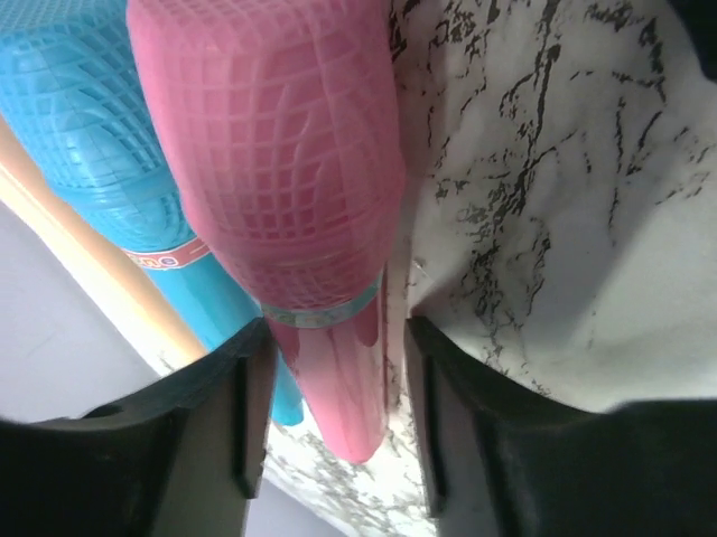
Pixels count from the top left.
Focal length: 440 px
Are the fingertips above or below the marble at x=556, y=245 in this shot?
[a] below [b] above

[a]

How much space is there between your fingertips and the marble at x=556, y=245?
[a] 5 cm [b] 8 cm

[b]

